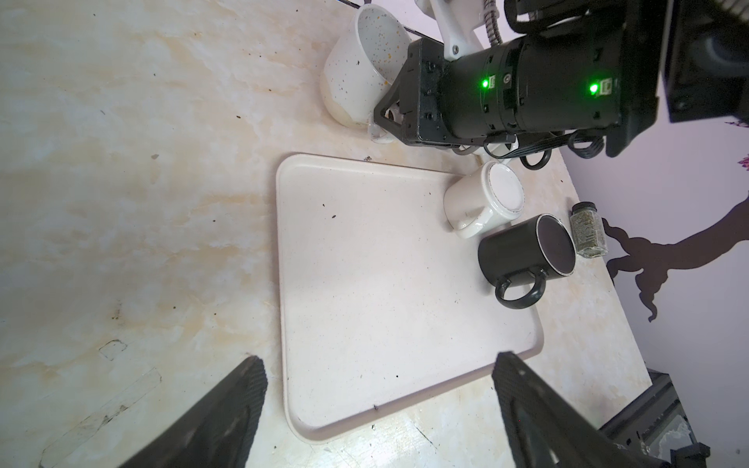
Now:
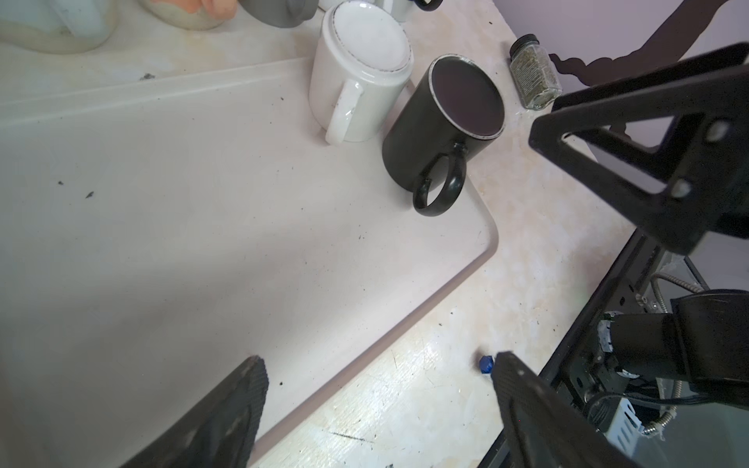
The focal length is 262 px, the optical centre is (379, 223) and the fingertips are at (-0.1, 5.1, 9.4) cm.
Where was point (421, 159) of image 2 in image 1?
[508, 266]
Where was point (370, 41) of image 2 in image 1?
[505, 190]
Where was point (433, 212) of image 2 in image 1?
[510, 306]
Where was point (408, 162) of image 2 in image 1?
[497, 265]
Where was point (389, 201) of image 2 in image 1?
[475, 284]
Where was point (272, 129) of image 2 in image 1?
[422, 211]
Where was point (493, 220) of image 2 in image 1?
[541, 328]
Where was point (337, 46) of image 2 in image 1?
[487, 187]
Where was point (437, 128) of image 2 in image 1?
[527, 254]
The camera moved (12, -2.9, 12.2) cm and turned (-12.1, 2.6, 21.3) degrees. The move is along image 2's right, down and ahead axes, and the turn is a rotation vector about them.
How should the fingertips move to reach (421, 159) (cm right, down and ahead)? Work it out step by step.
Match in image 1: (508, 266)
Lens distortion: small
Without the rotation = (508, 266) rotated by (12.1, -2.6, -21.3) degrees = (491, 164)
Disparity in x = 491 − 421 = 70 px
Pixels from centre = 491 − 379 = 112 px
Depth = (focal length × move right − pixels from centre × move ahead) / disparity = (262 × 12 − 112 × 12.2) / 70 = (3144 − 1366.4) / 70 = 1777.6 / 70 = 25.4 cm
Right of the camera ≈ 4.1 cm
Down from the camera ≈ -5.8 cm
Offset = (right, down, depth) − fingertips = (4.1, -5.8, 25.4) − (-0.1, 5.1, 9.4) = (4.2, -10.9, 16.0) cm
Is that point where the fingertips would close? no
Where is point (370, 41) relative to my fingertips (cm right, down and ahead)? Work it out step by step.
Match in image 1: (505, 190)
Lens distortion: small
Without the rotation = (505, 190) rotated by (12.1, -2.6, -21.3) degrees = (467, 89)
Disparity in x = 467 − 370 = 97 px
Pixels from centre = 467 − 379 = 88 px
Depth = (focal length × move right − pixels from centre × move ahead) / disparity = (262 × 12 − 88 × 12.2) / 97 = (3144 − 1073.6) / 97 = 2070.4 / 97 = 21.3 cm
Right of the camera ≈ -0.8 cm
Down from the camera ≈ -13.8 cm
Offset = (right, down, depth) − fingertips = (-0.8, -13.8, 21.3) − (-0.1, 5.1, 9.4) = (-0.7, -18.9, 11.9) cm
Is that point where the fingertips would close? no
